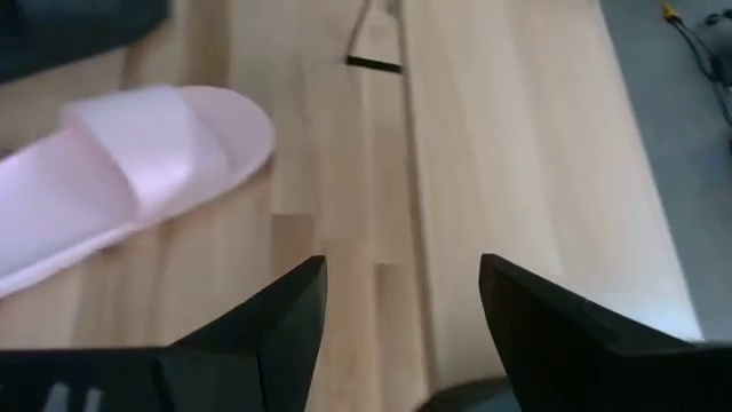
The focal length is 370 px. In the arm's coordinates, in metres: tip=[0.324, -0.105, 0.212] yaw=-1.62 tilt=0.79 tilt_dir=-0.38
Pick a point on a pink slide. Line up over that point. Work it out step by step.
Pink slide: at (153, 148)
Spot straight below the gripper: (302, 323)
Error right in the picture: about -0.118 m
Error up in the picture: about 0.106 m
Picture right, in the arm's axes = (cos(yaw), sin(yaw)) = (cos(-1.62), sin(-1.62)) = (-0.049, -0.999)
Picture up, in the arm's axes = (-sin(yaw), cos(yaw)) = (0.999, -0.049)
Move = error right * picture right + error up * picture up = -0.118 * (-0.049, -0.999) + 0.106 * (0.999, -0.049) = (0.112, 0.113) m
Target = tip + move = (0.324, -0.105) + (0.112, 0.113) = (0.436, 0.008) m
Distance to move = sqrt(0.112^2 + 0.113^2) = 0.159 m
Already lined up (within 0.02 m)? 0.159 >= 0.02, so no
